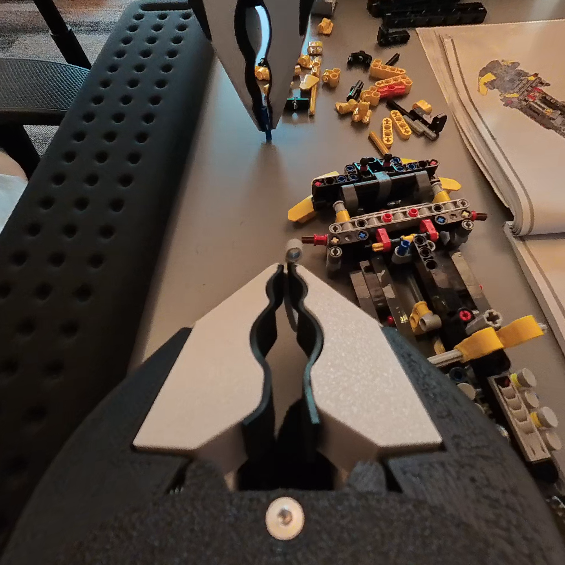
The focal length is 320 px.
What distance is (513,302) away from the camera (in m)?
0.189

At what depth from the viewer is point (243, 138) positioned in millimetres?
272

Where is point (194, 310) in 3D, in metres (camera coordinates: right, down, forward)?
(-0.054, 0.018, 0.196)

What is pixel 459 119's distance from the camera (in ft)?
0.880

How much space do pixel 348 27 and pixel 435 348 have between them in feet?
1.164

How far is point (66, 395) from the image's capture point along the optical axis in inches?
6.09

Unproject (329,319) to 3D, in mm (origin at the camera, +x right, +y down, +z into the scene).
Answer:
(15, 12, 99)

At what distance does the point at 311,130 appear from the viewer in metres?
0.273

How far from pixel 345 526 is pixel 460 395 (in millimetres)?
42

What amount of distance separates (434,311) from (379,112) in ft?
0.659

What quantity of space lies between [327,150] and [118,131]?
159mm

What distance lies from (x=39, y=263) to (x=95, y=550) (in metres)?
0.194

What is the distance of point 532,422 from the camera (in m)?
0.116

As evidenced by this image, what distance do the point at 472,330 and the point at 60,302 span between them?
8.27 inches

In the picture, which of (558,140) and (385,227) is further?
(558,140)

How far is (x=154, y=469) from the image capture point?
59 millimetres

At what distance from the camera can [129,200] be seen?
0.703 feet

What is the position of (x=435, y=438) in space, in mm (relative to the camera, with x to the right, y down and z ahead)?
(32, 32, 62)

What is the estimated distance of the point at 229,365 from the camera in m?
0.082
